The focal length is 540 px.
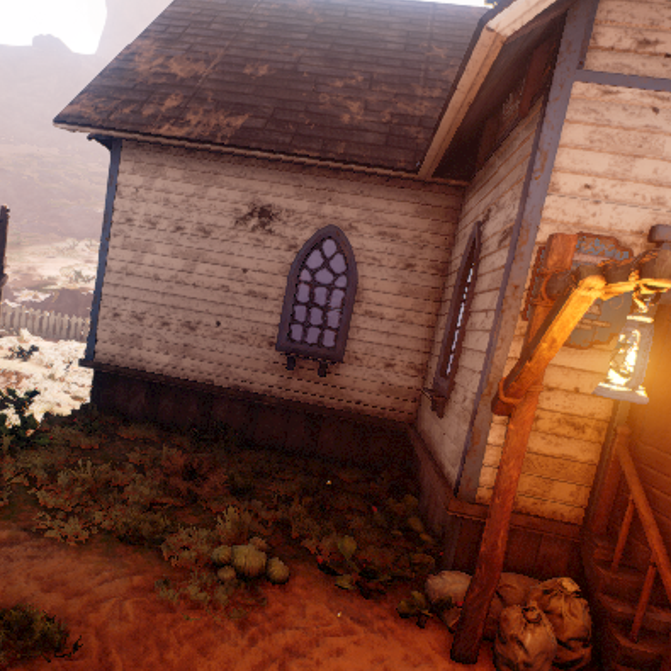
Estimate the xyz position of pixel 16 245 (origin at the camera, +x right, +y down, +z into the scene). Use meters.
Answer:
(-19.13, -5.35, 30.98)

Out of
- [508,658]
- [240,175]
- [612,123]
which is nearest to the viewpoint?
[508,658]

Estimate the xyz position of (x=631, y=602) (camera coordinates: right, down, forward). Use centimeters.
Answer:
(242, 223, 466)

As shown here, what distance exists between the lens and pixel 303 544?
5.79 meters

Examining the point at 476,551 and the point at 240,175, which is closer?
the point at 476,551

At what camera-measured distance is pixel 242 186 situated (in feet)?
30.9

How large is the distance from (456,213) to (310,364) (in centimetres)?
343

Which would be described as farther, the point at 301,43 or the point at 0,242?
the point at 301,43

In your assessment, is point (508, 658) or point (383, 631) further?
point (383, 631)

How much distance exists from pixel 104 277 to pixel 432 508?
22.3 ft

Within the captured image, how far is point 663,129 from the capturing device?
17.4 ft

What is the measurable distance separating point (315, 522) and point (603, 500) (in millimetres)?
2982

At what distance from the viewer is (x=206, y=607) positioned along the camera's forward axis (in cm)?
418

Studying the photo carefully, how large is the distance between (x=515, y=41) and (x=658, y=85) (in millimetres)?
1315

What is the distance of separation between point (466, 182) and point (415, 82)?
3313mm

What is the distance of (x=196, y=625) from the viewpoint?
3918 mm

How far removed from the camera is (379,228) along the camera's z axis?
9.38 meters

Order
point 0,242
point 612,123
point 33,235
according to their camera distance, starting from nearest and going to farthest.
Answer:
point 612,123 → point 0,242 → point 33,235

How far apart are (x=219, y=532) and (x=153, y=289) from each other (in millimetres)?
5390

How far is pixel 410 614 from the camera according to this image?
180 inches

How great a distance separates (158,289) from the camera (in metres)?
9.47

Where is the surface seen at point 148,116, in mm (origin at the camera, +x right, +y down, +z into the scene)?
(-3213, -3687, 9260)

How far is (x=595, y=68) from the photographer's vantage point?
5372 mm
